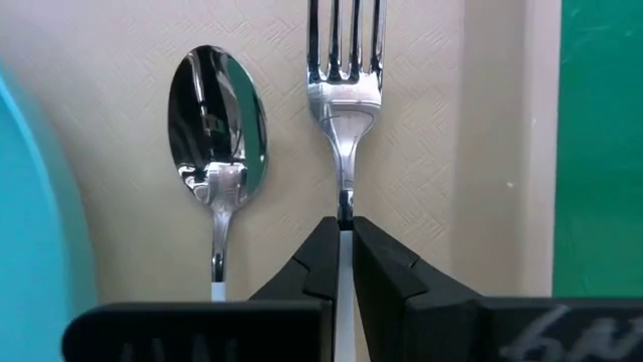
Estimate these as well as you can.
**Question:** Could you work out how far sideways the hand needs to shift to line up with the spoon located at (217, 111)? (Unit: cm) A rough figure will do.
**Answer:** left by 5

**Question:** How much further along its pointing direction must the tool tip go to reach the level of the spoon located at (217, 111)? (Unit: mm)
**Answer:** 17

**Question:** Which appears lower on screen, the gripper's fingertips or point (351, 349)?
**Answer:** point (351, 349)

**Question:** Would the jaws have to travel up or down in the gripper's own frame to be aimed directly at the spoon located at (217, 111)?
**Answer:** up

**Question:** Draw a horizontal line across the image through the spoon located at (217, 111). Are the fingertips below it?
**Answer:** yes

